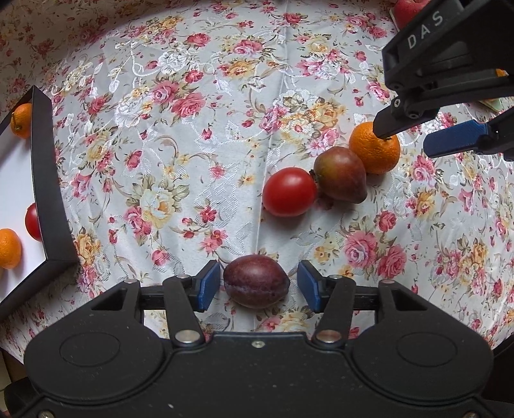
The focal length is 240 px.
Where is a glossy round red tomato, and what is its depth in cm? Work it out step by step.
Position in the image: (289, 192)
Endpoints: (262, 192), (317, 192)
Size in the image = 317 − 262 = 55 px
True size ≈ 3.4 cm
Distance from the camera = focal length × true size / size in the image = 240 × 3.4 / 55 = 14.8 cm
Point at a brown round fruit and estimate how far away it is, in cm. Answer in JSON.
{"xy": [340, 173], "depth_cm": 14.4}
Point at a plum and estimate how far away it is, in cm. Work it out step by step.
Position in the image: (256, 280)
Endpoints: (237, 258), (272, 304)
Size in the image = √((272 − 237)² + (304 − 258)²) = 58 px
True size ≈ 3.6 cm
Distance from the camera = focal length × true size / size in the image = 240 × 3.6 / 58 = 14.9 cm
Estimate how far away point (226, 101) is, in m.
0.183
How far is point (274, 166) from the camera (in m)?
0.173
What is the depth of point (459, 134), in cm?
10.5
